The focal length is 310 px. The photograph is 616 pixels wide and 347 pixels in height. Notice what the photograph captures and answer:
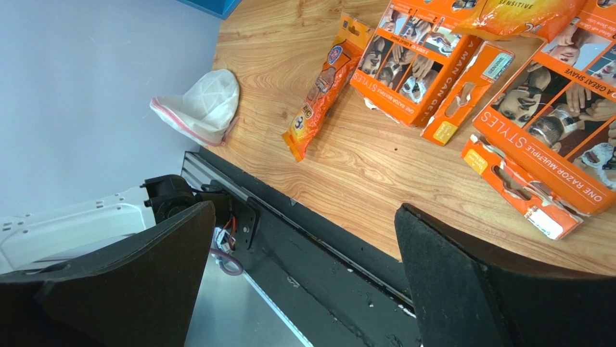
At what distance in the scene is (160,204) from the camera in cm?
46.6

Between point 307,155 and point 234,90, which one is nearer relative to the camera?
point 307,155

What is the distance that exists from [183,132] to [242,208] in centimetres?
19.4

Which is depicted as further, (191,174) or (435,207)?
(191,174)

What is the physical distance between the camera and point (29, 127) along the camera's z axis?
62.1 centimetres

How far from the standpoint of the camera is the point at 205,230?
13.9 centimetres

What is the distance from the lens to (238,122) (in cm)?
61.0

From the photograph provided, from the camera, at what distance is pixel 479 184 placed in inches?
10.35

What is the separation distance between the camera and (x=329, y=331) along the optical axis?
372mm

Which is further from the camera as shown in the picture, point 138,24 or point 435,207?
point 138,24

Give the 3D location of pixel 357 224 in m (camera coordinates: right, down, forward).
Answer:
(0.063, 0.061, 0.361)

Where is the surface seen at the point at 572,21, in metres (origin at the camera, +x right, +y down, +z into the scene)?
(0.178, -0.100, 0.205)

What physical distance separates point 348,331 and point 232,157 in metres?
0.390

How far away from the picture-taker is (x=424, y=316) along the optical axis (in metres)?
0.113

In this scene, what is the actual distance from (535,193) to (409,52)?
0.542 feet

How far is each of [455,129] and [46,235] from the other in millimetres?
505

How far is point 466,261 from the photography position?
82mm

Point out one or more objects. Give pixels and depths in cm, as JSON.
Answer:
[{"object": "small bag", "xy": [321, 94], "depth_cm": 38.8}, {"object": "white bag", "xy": [198, 105], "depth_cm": 62.8}]
